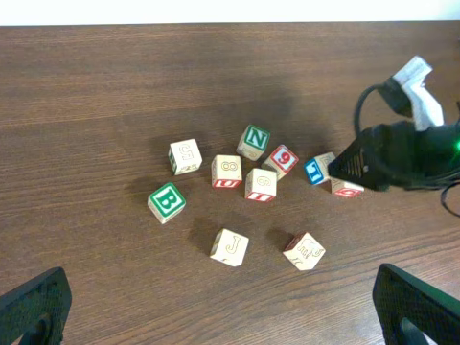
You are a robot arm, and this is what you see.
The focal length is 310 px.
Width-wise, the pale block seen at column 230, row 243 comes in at 3.4 centimetres.
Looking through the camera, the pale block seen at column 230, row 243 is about 33.3 centimetres away.
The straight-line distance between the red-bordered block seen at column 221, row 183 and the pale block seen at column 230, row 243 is 7.5 centimetres.
